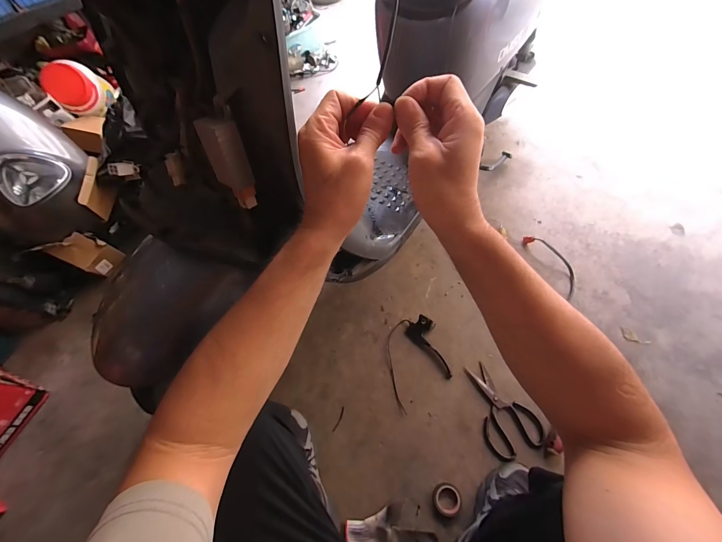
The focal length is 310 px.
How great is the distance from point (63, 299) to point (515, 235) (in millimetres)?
1564

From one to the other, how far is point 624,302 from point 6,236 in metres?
1.840

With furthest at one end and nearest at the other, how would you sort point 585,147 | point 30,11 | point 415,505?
point 30,11
point 585,147
point 415,505

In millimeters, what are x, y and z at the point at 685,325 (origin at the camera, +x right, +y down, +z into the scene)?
(916, 153, 863)

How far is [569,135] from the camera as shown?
120.9 cm

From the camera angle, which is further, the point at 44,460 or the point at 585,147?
the point at 585,147

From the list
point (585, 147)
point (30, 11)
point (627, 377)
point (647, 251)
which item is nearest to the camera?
point (627, 377)

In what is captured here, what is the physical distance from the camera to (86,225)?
1011mm

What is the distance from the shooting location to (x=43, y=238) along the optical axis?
3.102ft

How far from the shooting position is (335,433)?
77.2cm

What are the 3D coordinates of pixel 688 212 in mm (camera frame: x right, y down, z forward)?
(1110, -200, 1037)

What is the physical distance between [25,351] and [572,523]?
4.722ft

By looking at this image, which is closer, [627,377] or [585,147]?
[627,377]

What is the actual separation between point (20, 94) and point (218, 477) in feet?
5.348

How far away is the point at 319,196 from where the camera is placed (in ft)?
0.848

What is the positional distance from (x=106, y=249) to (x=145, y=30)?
0.945 metres

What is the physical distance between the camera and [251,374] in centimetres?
27.8

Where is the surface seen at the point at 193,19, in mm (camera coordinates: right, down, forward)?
(-160, -239, 291)

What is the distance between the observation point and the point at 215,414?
0.271 m

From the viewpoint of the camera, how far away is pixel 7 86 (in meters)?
1.092

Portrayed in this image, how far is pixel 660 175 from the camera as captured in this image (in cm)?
112.9

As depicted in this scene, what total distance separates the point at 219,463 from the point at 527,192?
1.204m
